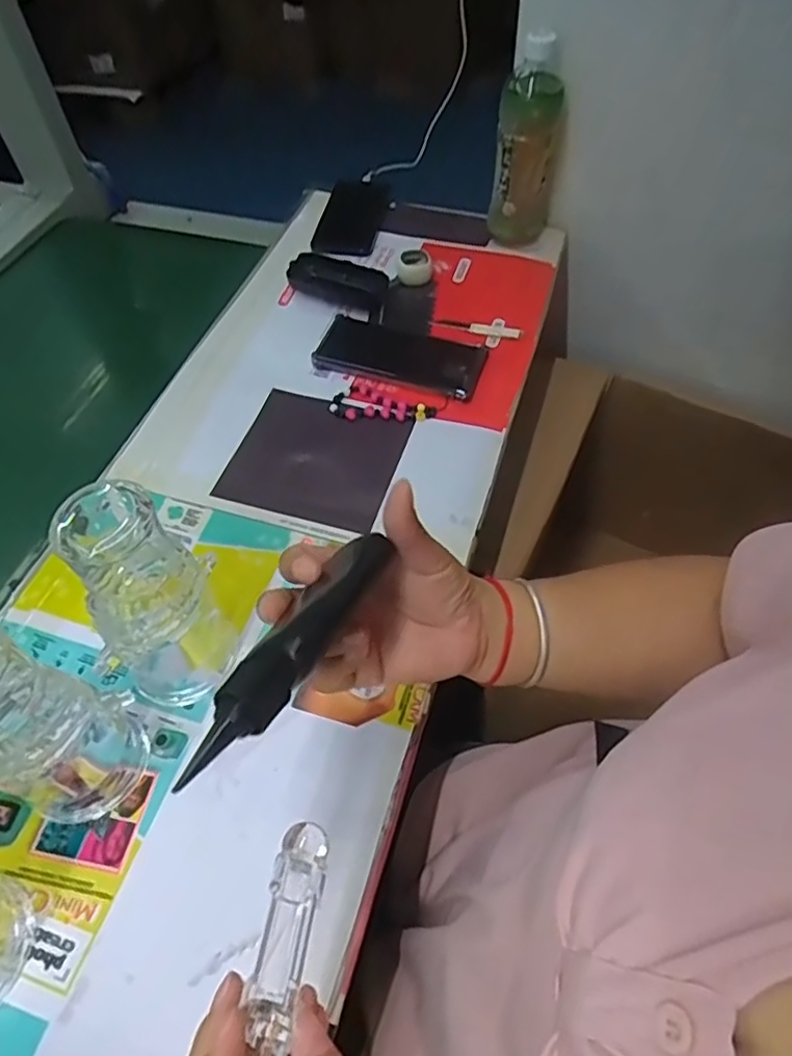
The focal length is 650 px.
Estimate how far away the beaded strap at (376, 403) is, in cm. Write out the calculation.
Edges: (328, 406), (437, 410)
Real size across the line of sight ≈ 10.3 cm
Size in the image = √((437 − 328)² + (410 − 406)²) = 109 px
Depth = focal length × real size ÷ size in the image = 650 × 10.3 ÷ 109 = 61.4 cm
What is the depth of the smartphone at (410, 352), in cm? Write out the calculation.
Edges: (321, 340), (479, 376)
Real size across the line of sight ≈ 16.3 cm
Size in the image = √((479 − 321)² + (376 − 340)²) = 162 px
Depth = focal length × real size ÷ size in the image = 650 × 16.3 ÷ 162 = 65.4 cm
